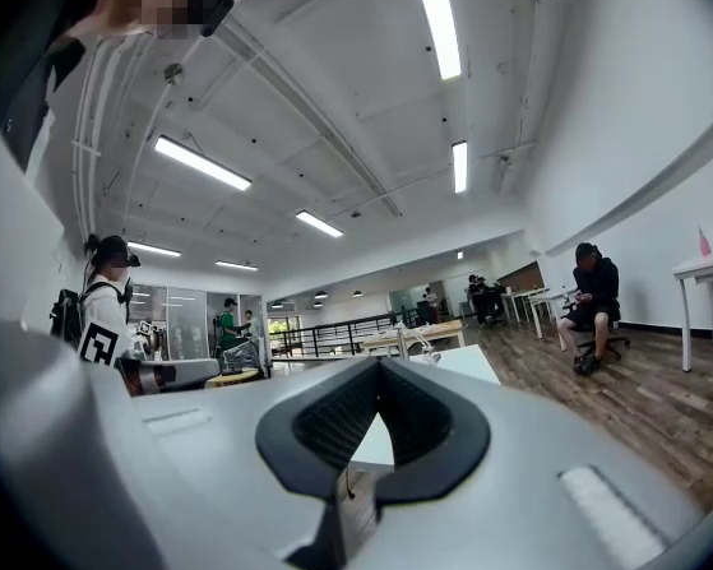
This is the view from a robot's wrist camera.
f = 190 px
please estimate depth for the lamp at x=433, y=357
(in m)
Around 0.63m.

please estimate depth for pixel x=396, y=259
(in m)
Around 4.59m.

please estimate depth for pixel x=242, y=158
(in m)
Around 2.48m.

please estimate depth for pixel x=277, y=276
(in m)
Around 6.35m.

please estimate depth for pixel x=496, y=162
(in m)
Around 2.61m.

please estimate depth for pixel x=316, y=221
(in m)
Around 3.25m.

